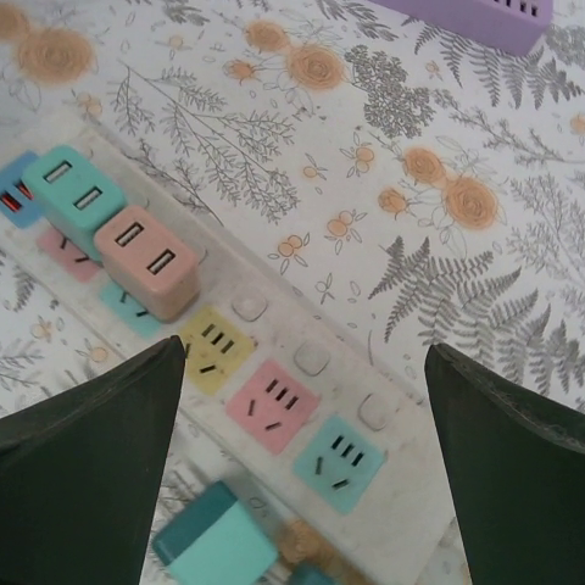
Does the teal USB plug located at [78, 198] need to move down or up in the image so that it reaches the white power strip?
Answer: Down
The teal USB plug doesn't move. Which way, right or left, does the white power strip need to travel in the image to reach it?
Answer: Left
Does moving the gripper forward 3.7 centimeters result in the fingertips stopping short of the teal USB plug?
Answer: Yes
